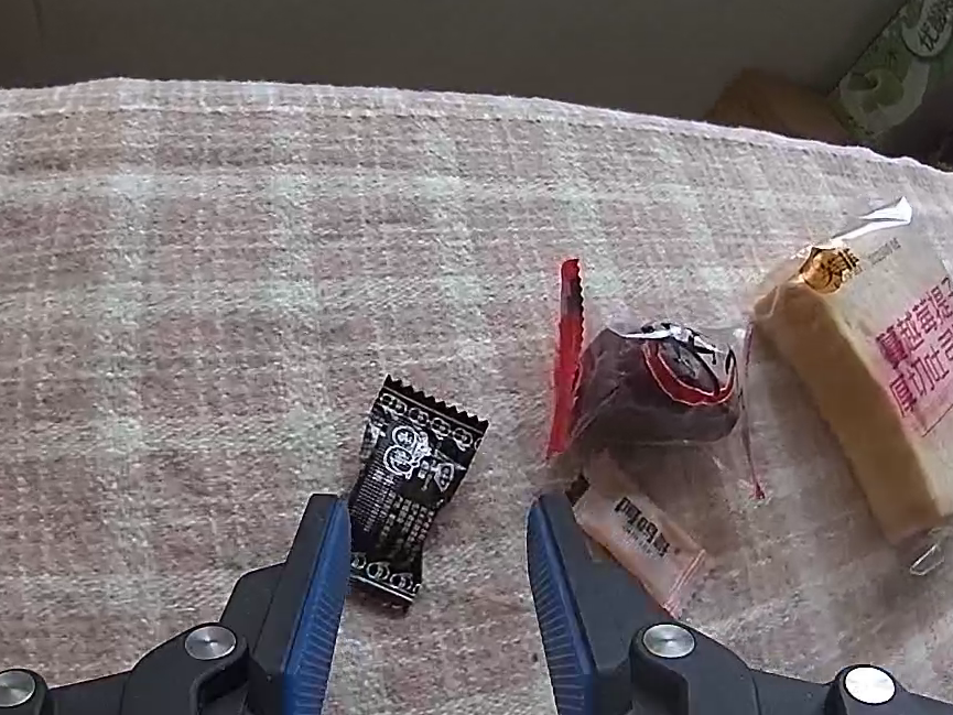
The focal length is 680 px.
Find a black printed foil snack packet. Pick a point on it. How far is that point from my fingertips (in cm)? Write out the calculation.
Where the fingertips would meet: pixel (436, 518), depth ≈ 13.1 cm
Black printed foil snack packet: pixel (418, 445), depth ≈ 16.2 cm
Ahead = object depth − fingertip depth = 16.2 − 13.1 = 3.1 cm
Right of the fingertips ≈ -0.5 cm
Down from the fingertips ≈ -1.0 cm
Distance = √(ahead² + right² + down²) = √(3.1² + (-0.5)² + (-1.0)²) = 3.3 cm
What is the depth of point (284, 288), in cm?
18.1
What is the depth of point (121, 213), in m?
0.176
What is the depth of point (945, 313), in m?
0.201
